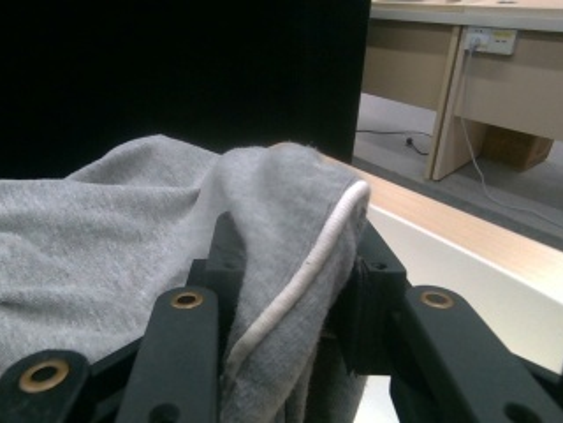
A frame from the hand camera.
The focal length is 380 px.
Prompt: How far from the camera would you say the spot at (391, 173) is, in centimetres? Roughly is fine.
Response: 198 centimetres

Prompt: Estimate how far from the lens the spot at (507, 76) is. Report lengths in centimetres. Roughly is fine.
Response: 152 centimetres

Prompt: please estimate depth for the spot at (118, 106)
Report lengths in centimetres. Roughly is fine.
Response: 97 centimetres

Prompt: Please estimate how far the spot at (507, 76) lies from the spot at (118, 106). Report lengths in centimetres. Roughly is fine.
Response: 142 centimetres

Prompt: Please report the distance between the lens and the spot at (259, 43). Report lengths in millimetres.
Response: 1188 millimetres

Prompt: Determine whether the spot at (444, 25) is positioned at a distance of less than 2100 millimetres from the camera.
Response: yep

